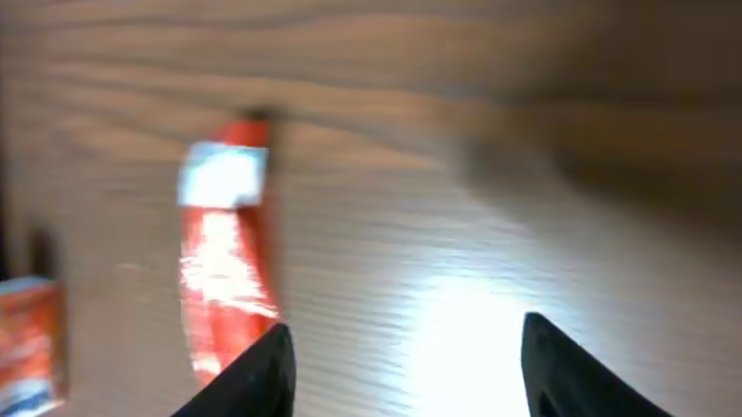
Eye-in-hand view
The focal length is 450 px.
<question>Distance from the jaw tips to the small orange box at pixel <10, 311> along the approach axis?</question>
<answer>Approx. 10.3cm</answer>
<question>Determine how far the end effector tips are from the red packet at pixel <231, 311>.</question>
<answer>Approx. 10.6cm</answer>
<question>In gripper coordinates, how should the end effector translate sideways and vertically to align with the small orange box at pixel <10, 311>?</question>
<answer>Left 19.2cm and down 7.3cm</answer>
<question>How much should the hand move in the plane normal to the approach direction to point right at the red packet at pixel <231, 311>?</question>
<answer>Left 6.6cm and down 4.5cm</answer>
